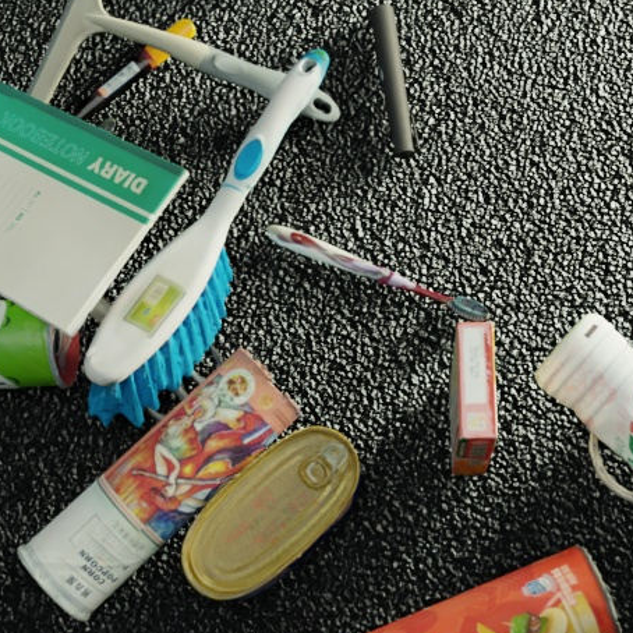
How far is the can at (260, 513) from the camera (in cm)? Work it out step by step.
Edges: (190, 585), (349, 439)
Real size parallel to the image plane ≈ 15.6 cm
Apparent size = √((349 - 190)² + (585 - 439)²) = 216 px
Focal length ≈ 1280 px
Distance = focal length · real size / apparent size = 1280 · 15.6 / 216 = 92.4 cm
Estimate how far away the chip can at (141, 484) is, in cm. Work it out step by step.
Edges: (45, 591), (272, 382)
Real size parallel to the image plane ≈ 22.4 cm
Apparent size = √((272 - 45)² + (591 - 382)²) = 309 px
Distance = focal length · real size / apparent size = 1280 · 22.4 / 309 = 92.8 cm
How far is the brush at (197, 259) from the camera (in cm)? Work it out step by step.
Edges: (330, 60), (90, 381)
Real size parallel to the image plane ≈ 30.2 cm
Apparent size = √((330 - 90)² + (381 - 60)²) = 401 px
Distance = focal length · real size / apparent size = 1280 · 30.2 / 401 = 96.4 cm
